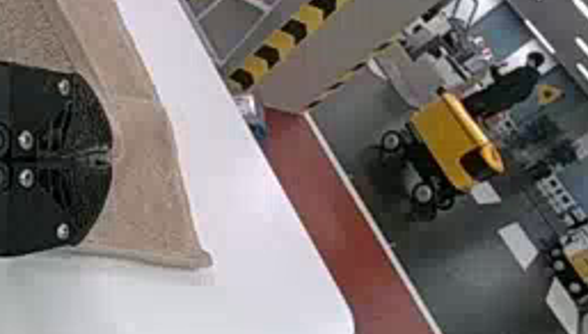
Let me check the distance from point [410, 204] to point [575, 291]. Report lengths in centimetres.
538

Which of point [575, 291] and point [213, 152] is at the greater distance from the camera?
point [575, 291]

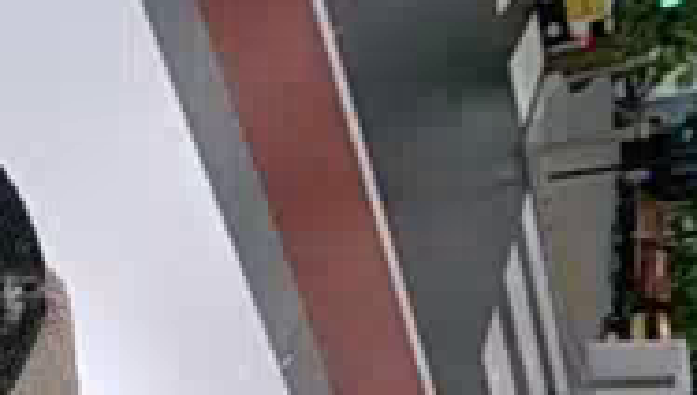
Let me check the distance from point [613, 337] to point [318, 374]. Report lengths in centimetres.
786

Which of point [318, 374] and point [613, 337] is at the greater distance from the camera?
point [613, 337]

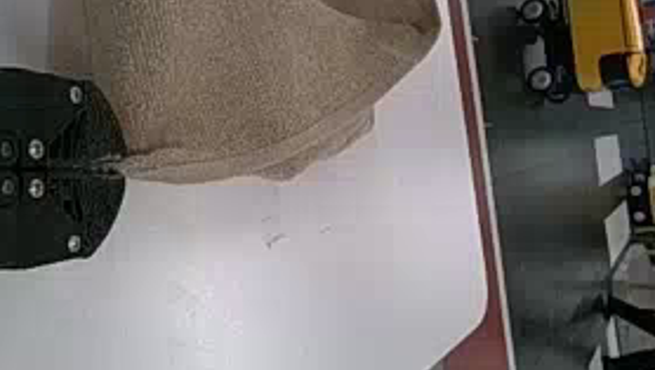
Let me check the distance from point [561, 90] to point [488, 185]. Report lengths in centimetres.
134

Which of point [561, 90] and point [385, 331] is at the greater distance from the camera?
point [561, 90]

